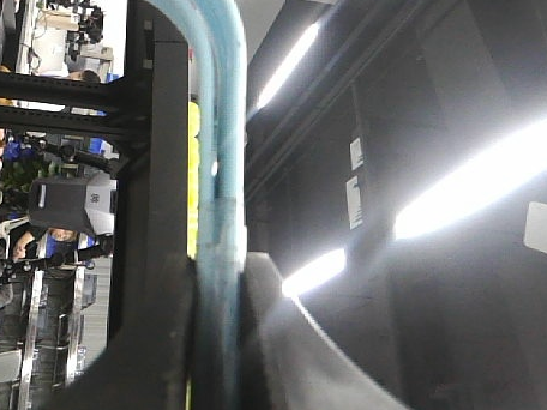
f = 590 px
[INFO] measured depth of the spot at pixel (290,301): 3.9 inches
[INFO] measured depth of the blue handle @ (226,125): 4.6 inches
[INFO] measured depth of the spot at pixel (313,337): 3.5 inches
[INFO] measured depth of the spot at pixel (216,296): 4.3 inches
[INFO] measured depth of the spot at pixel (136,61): 78.5 inches
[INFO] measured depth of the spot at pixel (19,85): 73.9 inches
